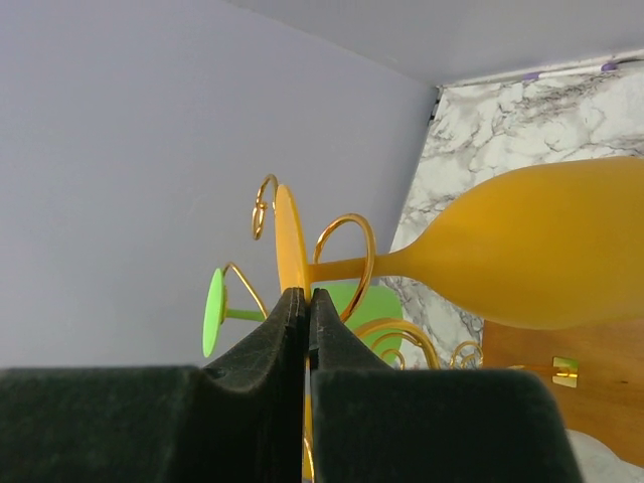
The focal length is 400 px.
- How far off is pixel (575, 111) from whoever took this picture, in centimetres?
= 44.8
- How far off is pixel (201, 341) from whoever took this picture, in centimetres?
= 72.6
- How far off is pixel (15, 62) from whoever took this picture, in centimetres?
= 53.0
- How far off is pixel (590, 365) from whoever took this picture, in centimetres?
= 36.0
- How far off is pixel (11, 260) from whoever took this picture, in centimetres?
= 58.9
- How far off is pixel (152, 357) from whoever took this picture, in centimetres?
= 70.3
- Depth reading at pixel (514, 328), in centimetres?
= 44.1
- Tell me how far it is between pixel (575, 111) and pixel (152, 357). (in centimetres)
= 74.1
